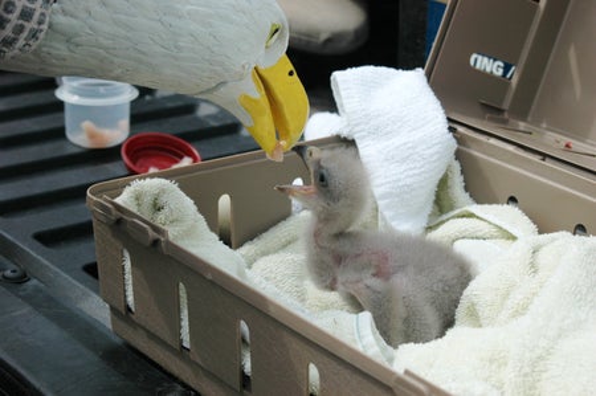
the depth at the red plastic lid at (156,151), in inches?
about 70.5 inches
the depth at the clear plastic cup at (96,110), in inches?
about 71.6 inches
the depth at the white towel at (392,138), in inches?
about 67.0 inches
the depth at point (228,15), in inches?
about 50.2 inches
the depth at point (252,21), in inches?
about 51.0 inches
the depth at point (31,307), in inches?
about 57.5 inches
